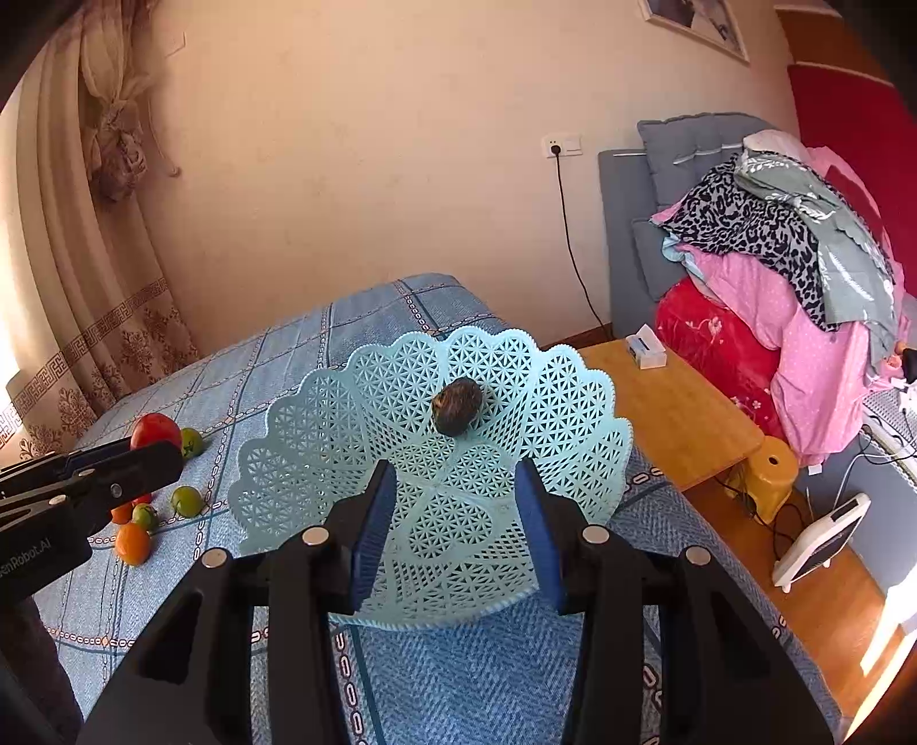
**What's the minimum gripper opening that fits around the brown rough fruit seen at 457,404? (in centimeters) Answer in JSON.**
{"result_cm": 2.7}

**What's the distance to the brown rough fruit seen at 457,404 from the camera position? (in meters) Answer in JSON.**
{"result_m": 0.224}

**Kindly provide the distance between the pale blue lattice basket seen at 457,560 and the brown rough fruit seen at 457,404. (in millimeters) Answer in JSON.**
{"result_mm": 97}

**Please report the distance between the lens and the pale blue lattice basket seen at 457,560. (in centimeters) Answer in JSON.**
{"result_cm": 16.3}

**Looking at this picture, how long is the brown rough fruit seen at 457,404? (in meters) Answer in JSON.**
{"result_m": 0.039}

